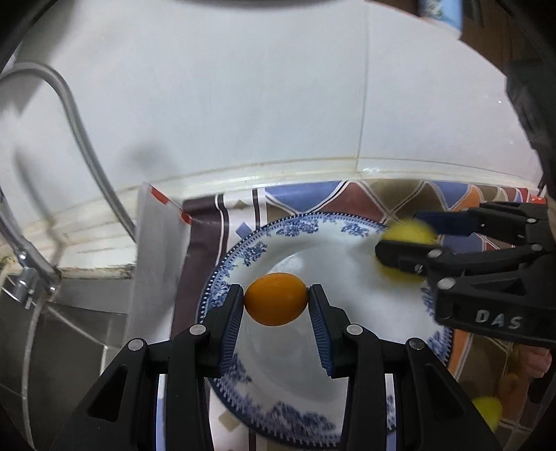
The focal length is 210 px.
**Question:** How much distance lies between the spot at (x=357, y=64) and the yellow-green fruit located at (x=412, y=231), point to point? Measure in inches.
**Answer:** They're about 6.3 inches apart.

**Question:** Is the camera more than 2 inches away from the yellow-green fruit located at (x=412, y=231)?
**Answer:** yes

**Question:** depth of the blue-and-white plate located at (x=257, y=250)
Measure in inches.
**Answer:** Estimated at 8.0 inches.

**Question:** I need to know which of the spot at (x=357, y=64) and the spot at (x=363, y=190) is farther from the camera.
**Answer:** My answer is the spot at (x=363, y=190).

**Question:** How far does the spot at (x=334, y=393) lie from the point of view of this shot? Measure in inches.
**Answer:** I'd estimate 4.6 inches.

